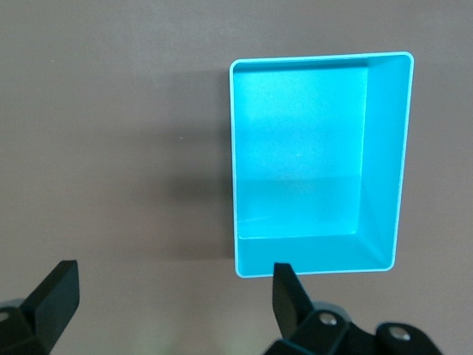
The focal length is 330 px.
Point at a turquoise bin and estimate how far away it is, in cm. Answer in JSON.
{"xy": [320, 123], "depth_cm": 54.9}
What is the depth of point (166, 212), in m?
0.58
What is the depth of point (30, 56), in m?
0.52
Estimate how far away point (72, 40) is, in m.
0.52
